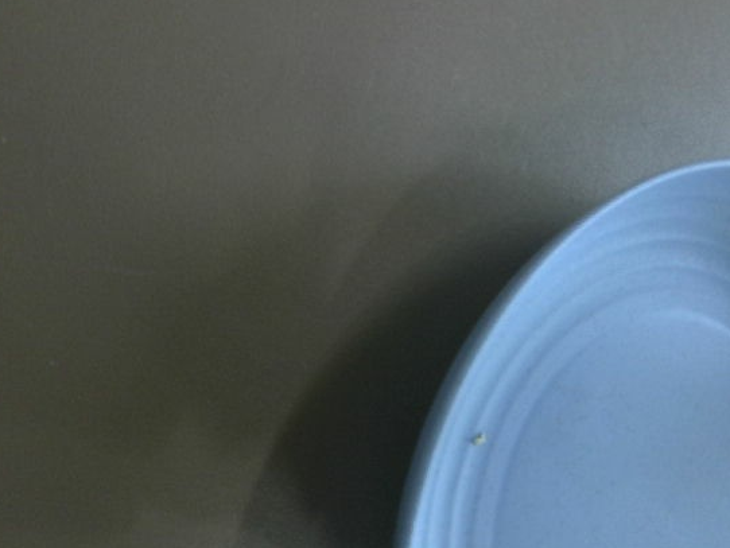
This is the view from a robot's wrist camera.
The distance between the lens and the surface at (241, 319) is 0.162 meters.
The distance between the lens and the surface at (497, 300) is 0.176 meters.
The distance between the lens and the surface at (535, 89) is 0.194 meters.
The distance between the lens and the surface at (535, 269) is 0.171 meters.
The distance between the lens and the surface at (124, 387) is 0.152 meters.
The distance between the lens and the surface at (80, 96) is 0.146 meters.
